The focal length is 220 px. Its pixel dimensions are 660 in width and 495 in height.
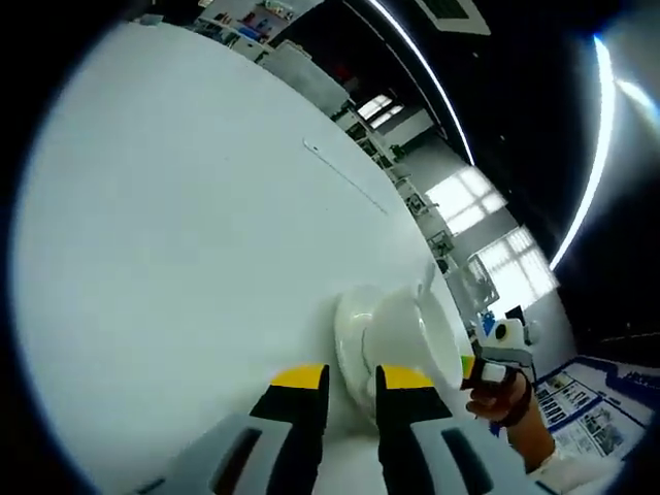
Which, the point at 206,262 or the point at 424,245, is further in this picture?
the point at 424,245

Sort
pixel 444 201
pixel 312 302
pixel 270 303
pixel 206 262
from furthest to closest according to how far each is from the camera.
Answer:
1. pixel 444 201
2. pixel 312 302
3. pixel 270 303
4. pixel 206 262

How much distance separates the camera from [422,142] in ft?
18.668

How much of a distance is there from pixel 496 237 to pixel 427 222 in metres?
1.710

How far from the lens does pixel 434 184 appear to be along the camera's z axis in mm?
5293

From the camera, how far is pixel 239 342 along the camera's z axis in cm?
10.6

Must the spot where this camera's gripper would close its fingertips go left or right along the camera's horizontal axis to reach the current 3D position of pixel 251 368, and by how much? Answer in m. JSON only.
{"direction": "left", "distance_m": 0.050}

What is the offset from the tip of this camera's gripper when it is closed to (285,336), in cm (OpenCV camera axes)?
(-3.8, -0.5, 1.0)

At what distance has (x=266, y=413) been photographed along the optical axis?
0.065 metres

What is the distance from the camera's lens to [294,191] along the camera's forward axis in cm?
23.8

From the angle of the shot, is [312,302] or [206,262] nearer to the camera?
[206,262]

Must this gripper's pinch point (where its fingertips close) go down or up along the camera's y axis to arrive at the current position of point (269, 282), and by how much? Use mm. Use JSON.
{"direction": "up", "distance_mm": 40}

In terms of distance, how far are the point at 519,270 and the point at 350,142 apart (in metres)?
4.409

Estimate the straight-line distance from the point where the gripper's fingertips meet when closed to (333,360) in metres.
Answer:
0.039

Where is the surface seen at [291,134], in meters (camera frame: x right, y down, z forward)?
(-0.100, -0.239, 0.329)

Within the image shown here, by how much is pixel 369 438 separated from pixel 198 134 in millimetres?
315

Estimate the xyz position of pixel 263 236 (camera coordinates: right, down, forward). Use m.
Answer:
(-0.066, -0.025, 0.164)

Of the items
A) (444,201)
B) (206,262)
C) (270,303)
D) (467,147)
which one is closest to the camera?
(206,262)

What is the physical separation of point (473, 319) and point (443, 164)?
16.930ft

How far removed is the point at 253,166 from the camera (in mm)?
197

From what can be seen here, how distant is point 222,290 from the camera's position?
114 millimetres

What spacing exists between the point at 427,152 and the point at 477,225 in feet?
9.208

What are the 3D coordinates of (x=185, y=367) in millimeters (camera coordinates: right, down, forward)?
(-77, 47, 74)

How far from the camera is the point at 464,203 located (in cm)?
470.5

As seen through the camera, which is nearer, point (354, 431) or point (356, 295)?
point (354, 431)

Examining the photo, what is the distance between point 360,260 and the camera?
11.09 inches

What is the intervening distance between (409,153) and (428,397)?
7.135 m
